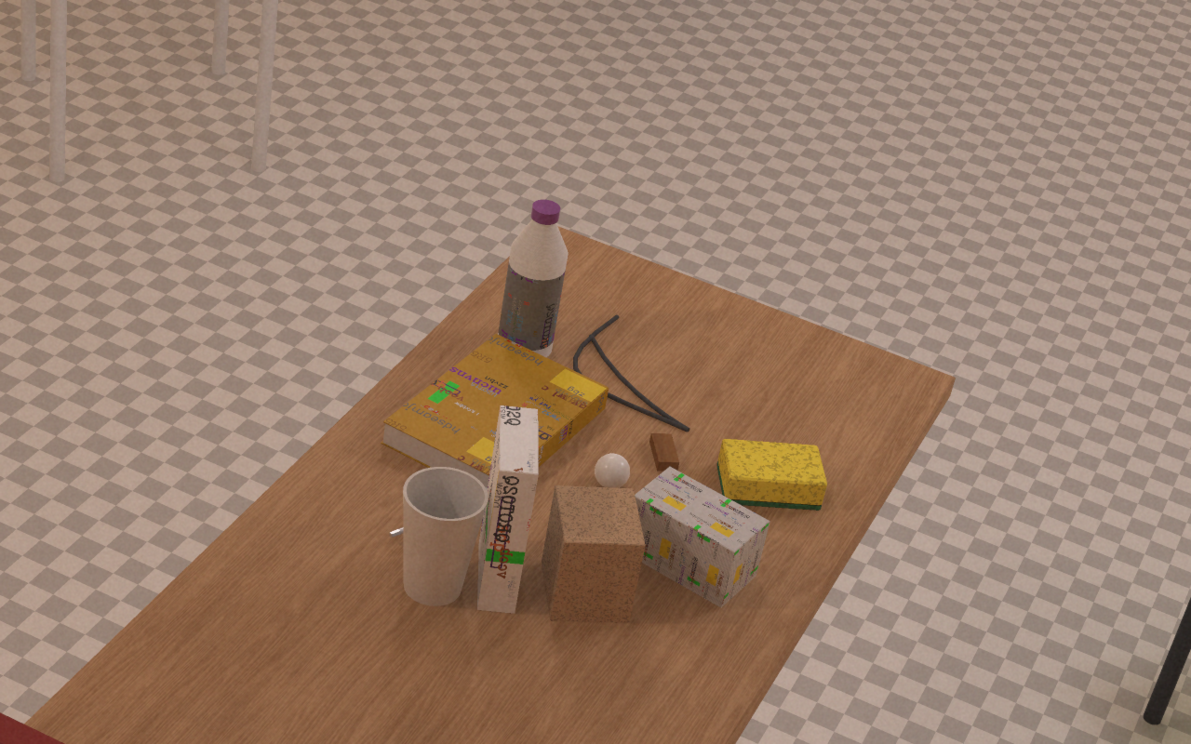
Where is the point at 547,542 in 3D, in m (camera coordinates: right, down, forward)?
(-0.046, 0.164, 2.141)

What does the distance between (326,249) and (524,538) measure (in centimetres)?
211.8

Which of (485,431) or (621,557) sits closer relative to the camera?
(621,557)

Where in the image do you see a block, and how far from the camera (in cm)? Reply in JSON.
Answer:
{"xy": [663, 451], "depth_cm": 232.7}

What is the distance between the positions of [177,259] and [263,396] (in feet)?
1.390

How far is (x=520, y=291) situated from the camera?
239.3cm

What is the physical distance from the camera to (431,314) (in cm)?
397.3

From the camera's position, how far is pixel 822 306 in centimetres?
418.7

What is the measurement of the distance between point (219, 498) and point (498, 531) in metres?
1.516

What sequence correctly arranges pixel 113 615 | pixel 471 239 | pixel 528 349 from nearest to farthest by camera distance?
pixel 528 349, pixel 113 615, pixel 471 239

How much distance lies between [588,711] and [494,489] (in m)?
0.218

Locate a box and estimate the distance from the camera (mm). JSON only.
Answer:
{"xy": [700, 536], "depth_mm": 2133}

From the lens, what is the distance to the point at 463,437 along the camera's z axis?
226.9cm

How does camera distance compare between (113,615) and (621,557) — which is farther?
(113,615)

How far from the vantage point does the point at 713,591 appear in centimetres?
215.3

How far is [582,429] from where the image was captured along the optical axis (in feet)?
7.735

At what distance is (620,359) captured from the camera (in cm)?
247.2

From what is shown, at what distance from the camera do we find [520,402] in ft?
7.650

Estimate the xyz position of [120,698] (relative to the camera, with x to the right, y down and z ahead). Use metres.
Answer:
(-0.413, 0.284, 1.942)
